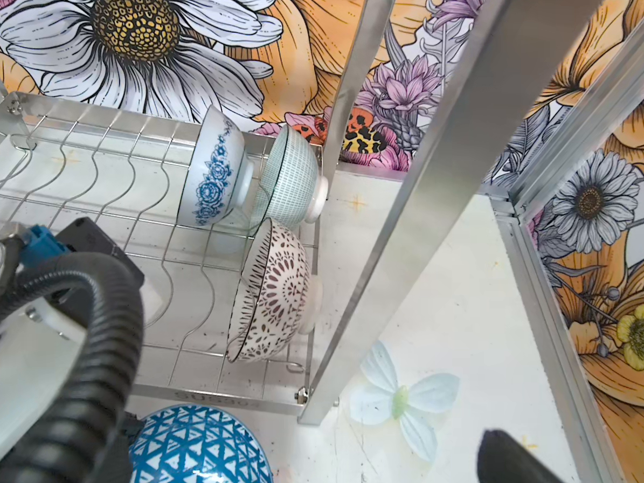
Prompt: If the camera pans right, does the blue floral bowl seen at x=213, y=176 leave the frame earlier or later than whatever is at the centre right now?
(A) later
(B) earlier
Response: B

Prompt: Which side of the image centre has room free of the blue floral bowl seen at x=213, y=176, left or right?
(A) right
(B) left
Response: A

